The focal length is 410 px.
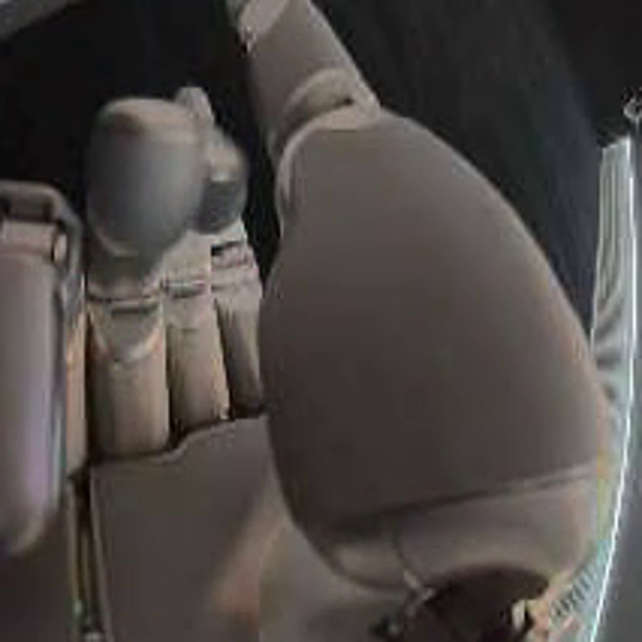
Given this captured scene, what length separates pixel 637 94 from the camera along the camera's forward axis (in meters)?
2.000

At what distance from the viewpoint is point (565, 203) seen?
1.685m

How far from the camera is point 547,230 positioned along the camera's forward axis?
4.902 ft

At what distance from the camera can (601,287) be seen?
1.874m

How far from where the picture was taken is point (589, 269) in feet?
6.080

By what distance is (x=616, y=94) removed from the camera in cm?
206.2

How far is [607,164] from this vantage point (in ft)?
7.317
